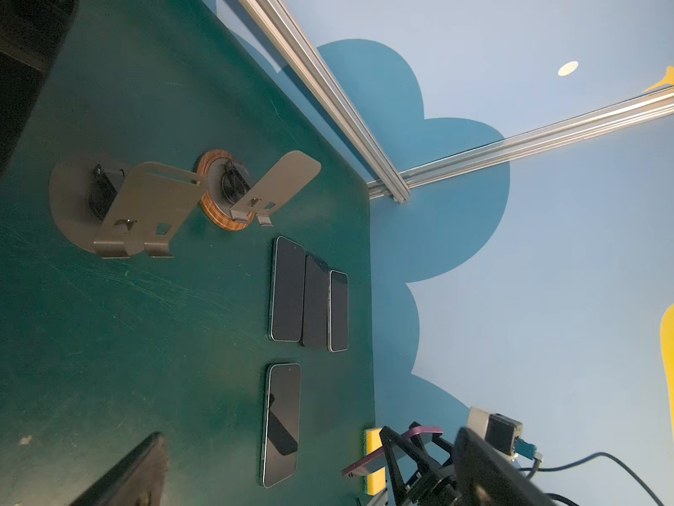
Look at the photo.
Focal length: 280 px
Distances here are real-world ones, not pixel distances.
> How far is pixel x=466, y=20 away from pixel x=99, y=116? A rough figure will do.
approx 0.46m
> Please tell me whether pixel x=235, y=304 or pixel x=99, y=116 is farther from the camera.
I think pixel x=235, y=304.
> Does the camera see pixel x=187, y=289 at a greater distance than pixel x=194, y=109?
No
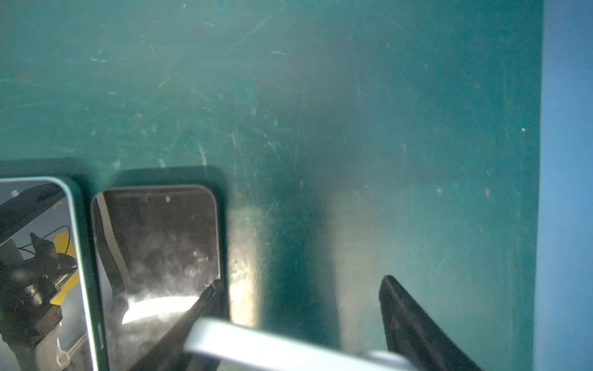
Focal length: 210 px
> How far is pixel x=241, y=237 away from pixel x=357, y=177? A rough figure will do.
approx 0.09m
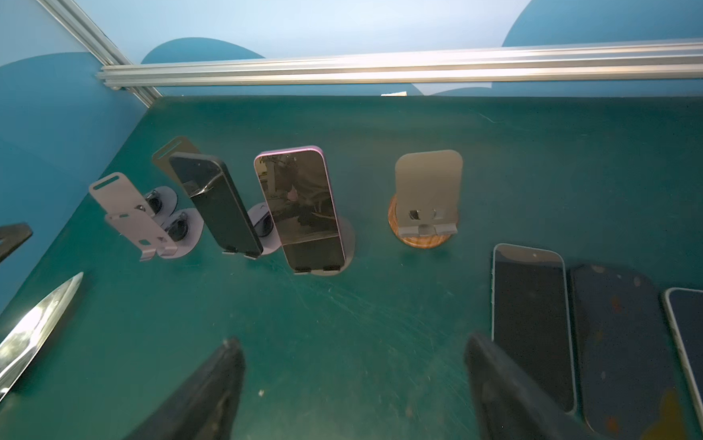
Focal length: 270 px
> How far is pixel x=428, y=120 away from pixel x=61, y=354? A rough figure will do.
approx 0.64m
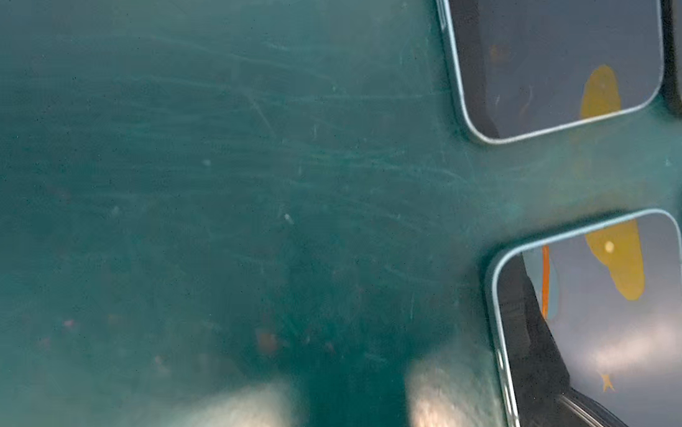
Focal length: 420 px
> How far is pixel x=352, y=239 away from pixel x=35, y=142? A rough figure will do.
approx 0.09m
